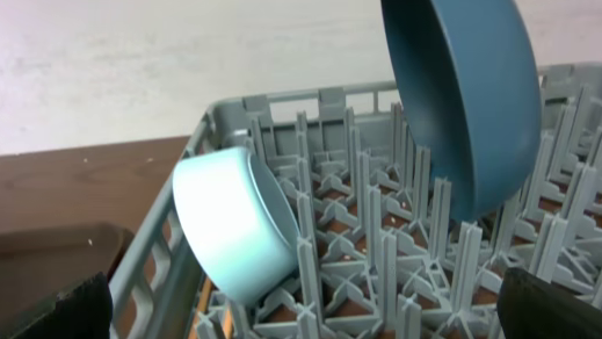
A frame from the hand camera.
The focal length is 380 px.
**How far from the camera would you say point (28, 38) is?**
around 555 millimeters

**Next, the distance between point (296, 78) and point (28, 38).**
around 400 millimeters

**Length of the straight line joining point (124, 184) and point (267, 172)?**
around 306 millimeters

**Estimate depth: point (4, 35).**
around 552 millimeters

